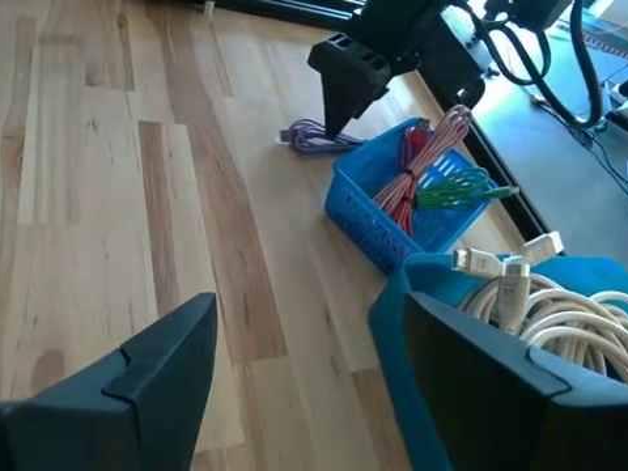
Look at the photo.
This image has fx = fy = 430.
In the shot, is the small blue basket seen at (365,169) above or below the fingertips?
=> Above.
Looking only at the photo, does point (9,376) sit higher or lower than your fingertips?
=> Lower.
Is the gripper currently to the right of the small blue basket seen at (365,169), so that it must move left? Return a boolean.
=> False
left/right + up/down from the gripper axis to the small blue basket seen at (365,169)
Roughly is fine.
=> 3 in to the right, then 1 in down.
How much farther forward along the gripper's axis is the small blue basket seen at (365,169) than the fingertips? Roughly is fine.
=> ~12 in.
